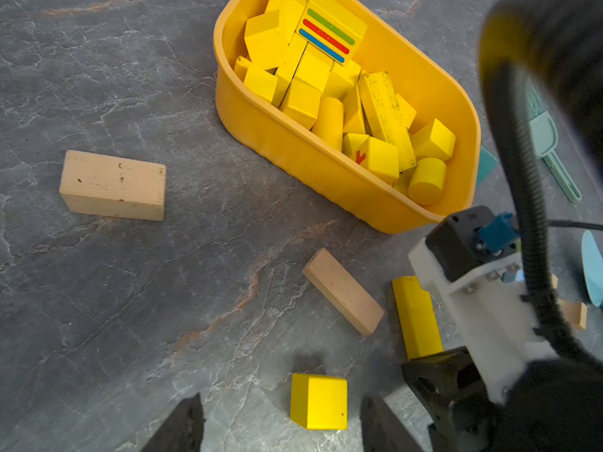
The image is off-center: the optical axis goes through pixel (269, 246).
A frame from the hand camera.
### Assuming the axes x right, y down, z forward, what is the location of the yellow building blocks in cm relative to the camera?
5.5, -14.5, 29.5

